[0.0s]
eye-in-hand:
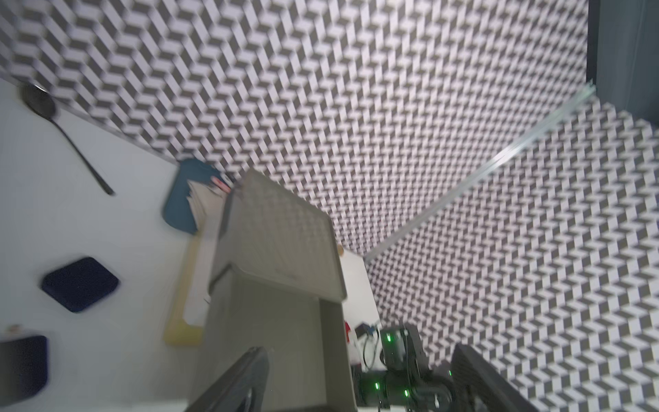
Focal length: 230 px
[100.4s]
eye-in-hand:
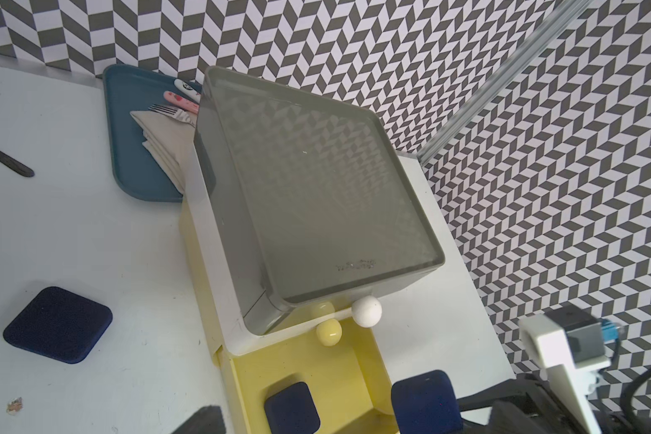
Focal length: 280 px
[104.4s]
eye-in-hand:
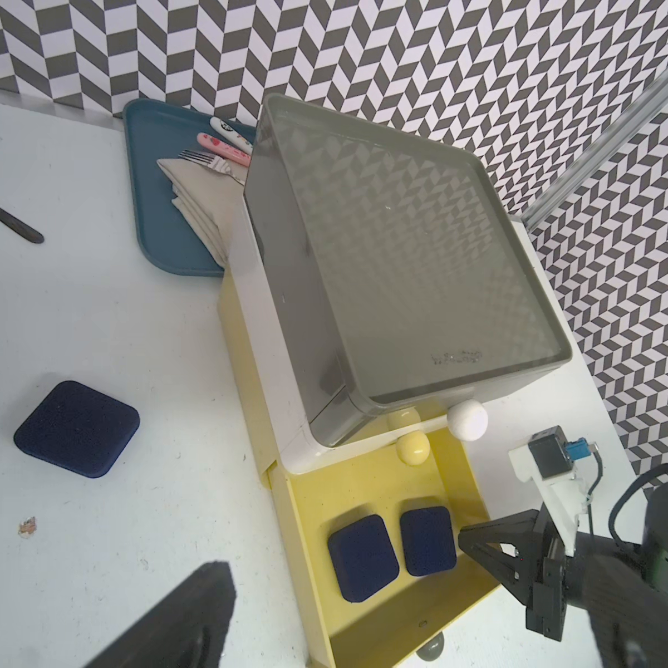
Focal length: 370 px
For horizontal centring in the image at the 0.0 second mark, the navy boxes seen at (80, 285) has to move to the right.
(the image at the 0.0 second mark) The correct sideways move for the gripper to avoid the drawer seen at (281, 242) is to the right.
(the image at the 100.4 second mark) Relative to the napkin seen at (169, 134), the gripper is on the right.
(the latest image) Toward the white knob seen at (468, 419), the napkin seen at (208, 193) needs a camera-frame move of 252 mm right, 208 mm down and 139 mm back.
